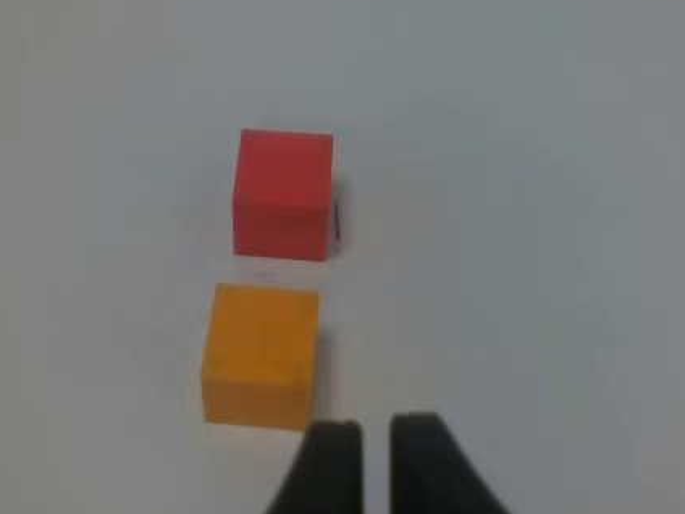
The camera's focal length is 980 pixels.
Are the camera and pixel (459, 84) separated by more than 23cm? -> Yep.
I want the one farther from the camera, pixel (243, 176) or pixel (317, 83). -> Pixel (317, 83).
Between pixel (459, 84) and pixel (144, 427), how far is it? -> Roughly 24.3cm.
What is the depth value of pixel (458, 15)? -> Roughly 54.4cm.
How far would I have to move to get from pixel (97, 314) to pixel (44, 202) in a straight line? -> Roughly 6.7cm.
